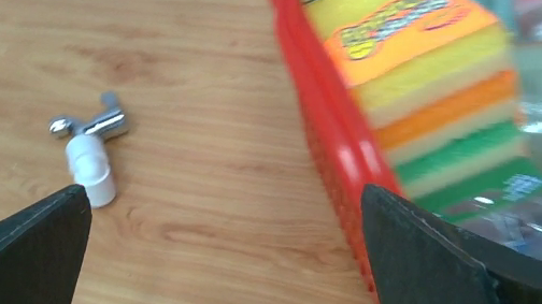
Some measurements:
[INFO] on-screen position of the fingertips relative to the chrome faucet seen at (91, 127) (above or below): Below.
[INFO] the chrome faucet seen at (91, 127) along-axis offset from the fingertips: 23 centimeters.
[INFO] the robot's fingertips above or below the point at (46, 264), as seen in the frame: Above.
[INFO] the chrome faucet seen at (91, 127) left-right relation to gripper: Left.
